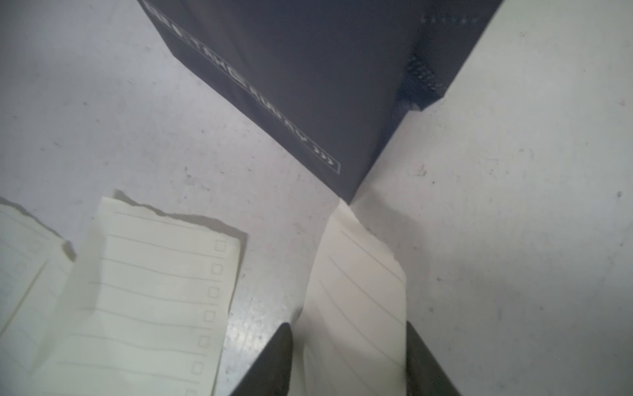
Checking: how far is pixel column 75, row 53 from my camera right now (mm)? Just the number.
119
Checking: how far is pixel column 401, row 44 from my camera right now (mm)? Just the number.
37
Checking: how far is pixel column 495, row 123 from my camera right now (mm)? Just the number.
110
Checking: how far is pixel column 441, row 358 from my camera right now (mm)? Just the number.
92
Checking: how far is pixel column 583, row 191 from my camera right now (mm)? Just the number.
104
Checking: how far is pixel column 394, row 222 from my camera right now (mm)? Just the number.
102
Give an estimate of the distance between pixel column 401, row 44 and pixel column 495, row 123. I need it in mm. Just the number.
102
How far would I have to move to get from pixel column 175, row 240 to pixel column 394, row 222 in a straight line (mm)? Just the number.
102
